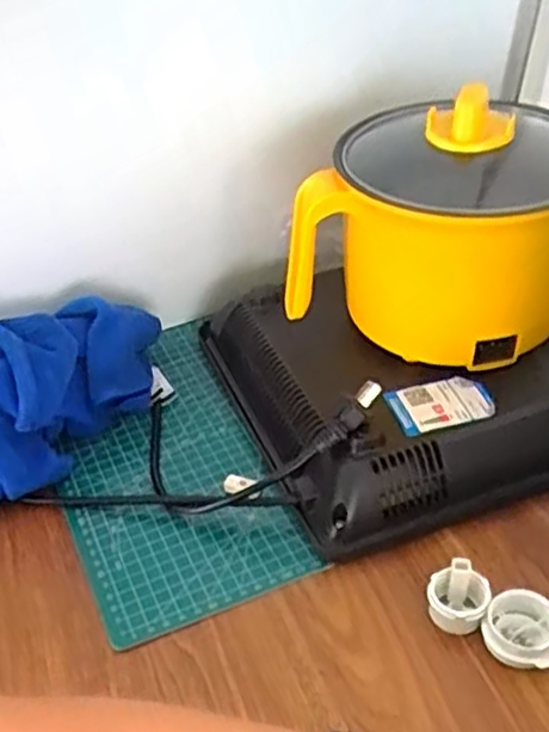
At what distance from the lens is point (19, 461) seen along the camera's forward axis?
0.54m

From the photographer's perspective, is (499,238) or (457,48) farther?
(457,48)

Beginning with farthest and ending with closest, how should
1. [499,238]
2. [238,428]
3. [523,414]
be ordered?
1. [238,428]
2. [523,414]
3. [499,238]

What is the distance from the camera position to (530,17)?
25.98 inches

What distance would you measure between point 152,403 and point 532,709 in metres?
0.35

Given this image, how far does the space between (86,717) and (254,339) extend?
0.36 meters

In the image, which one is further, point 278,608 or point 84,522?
point 84,522

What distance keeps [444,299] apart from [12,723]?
0.35 metres

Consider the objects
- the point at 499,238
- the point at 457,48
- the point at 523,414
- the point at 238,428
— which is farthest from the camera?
the point at 457,48

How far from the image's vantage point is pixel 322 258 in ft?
2.31

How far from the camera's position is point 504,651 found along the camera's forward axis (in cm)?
41.9

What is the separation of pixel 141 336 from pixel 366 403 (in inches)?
8.76

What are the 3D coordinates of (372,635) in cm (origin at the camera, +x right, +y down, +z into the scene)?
(5.8, 16.0, 45.1)

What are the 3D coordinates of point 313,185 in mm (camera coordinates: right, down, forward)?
(25, -116, 523)

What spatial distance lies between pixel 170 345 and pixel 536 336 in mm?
301

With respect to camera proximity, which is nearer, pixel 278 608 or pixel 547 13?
pixel 278 608

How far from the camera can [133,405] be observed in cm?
60.1

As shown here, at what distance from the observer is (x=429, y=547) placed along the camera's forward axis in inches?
19.34

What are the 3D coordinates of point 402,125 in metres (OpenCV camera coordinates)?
(0.089, -0.166, 0.567)

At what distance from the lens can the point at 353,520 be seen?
0.49m

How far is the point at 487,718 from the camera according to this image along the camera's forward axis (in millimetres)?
406

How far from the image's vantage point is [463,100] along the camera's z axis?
50.1 centimetres

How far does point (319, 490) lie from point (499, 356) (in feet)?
0.50
